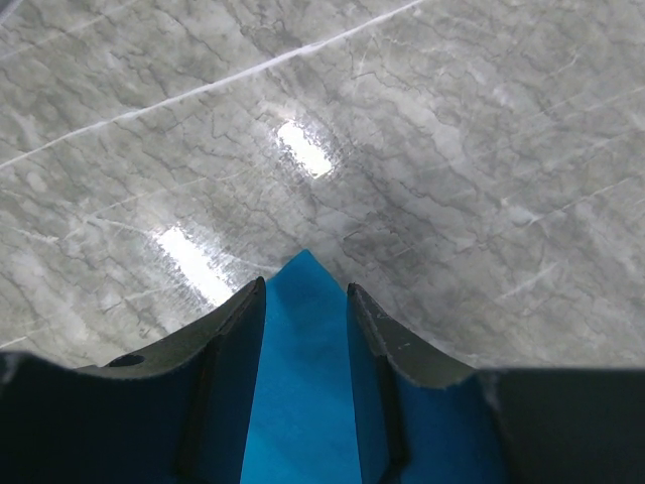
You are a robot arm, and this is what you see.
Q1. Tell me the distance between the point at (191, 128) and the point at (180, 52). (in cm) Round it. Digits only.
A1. 3

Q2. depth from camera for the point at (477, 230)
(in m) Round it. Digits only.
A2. 0.16

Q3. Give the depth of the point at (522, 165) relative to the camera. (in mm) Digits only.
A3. 159

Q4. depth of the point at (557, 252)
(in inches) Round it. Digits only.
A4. 6

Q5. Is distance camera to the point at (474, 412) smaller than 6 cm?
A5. Yes.

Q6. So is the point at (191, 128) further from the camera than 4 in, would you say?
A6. Yes.

